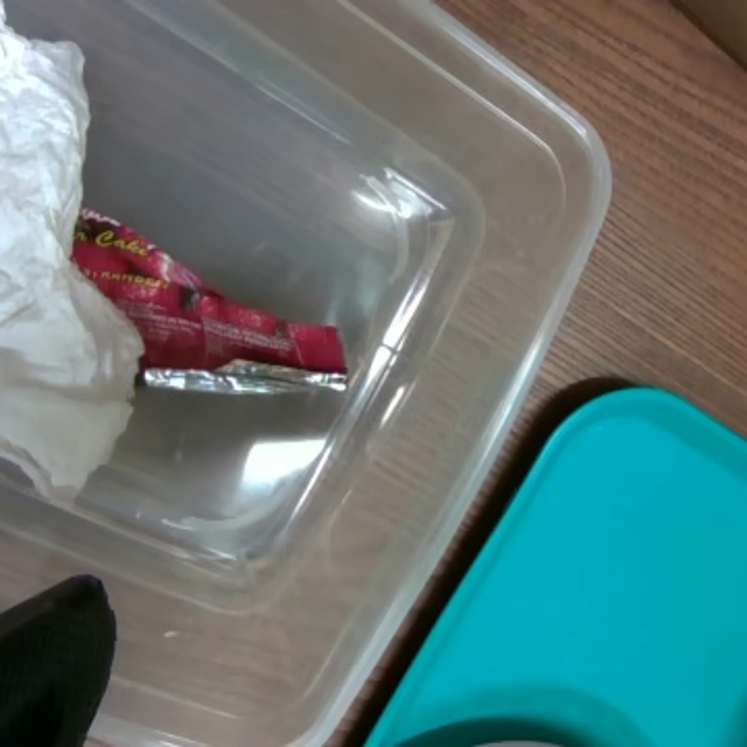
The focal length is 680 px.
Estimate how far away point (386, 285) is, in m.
0.265
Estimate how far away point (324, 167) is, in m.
0.254
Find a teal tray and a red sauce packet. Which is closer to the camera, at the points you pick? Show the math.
Teal tray: pixel (586, 652), depth ≈ 31.0 cm
Red sauce packet: pixel (220, 345), depth ≈ 21.7 cm
Depths: 21.7 < 31.0
Answer: red sauce packet
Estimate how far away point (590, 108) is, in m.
0.281
